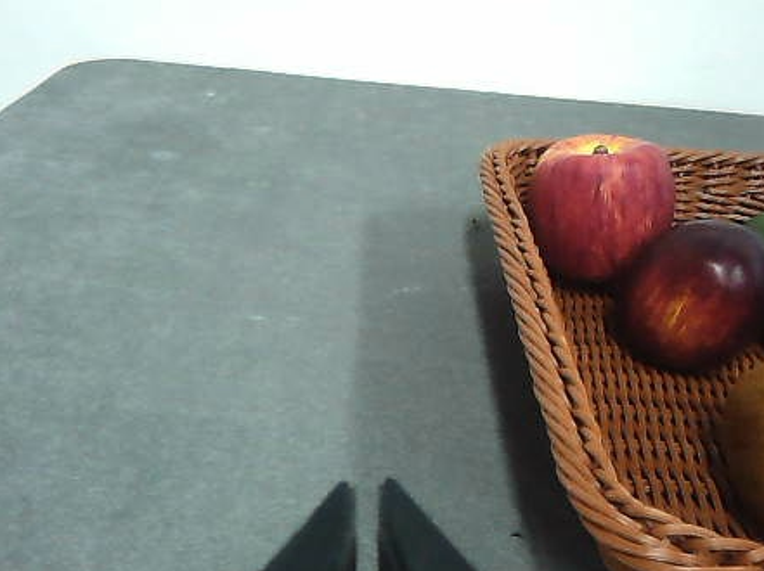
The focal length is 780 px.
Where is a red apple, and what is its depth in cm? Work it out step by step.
Position in the image: (600, 203)
Opposite edges: (601, 135), (601, 281)
Size in pixels = 281 - 135 = 146 px
True size: about 7.1 cm
Depth = focal length * true size / size in pixels = 780 * 7.1 / 146 = 37.9 cm
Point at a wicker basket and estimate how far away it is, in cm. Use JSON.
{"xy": [629, 426], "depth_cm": 31.1}
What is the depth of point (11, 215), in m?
0.440
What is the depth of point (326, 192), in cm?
50.0
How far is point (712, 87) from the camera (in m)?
0.708
